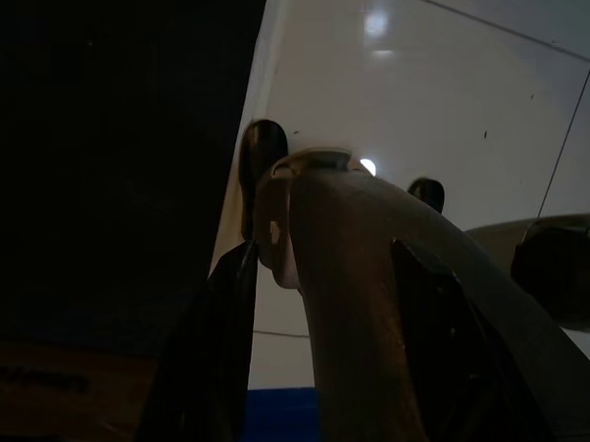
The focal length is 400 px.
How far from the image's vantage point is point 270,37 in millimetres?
531

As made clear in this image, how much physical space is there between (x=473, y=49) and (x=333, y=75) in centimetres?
22.4

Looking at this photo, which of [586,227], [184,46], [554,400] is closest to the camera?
[554,400]

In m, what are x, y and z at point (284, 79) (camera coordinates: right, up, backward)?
(-0.014, 0.195, -0.549)

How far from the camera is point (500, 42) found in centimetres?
59.7

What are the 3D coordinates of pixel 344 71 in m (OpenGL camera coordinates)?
(0.071, 0.213, -0.563)

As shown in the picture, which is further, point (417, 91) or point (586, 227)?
point (417, 91)

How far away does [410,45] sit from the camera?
0.572m

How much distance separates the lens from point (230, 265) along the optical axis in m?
0.094

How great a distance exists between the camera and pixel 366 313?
0.113 m

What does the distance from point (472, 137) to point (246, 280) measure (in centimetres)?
62.7

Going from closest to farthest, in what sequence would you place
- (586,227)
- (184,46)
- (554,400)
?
1. (554,400)
2. (586,227)
3. (184,46)

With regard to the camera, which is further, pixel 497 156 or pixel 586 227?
pixel 497 156

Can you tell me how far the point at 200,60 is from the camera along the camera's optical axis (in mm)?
520

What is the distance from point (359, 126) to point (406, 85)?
0.307 ft

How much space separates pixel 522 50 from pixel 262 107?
16.48 inches

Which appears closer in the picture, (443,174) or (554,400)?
(554,400)

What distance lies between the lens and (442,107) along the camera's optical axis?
1.984 feet

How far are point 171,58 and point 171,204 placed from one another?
19.6 cm

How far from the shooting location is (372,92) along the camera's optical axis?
0.579 meters

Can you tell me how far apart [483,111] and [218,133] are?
41.3 centimetres

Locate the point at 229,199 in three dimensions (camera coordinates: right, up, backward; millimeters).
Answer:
(-93, 31, -575)

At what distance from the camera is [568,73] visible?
633 mm
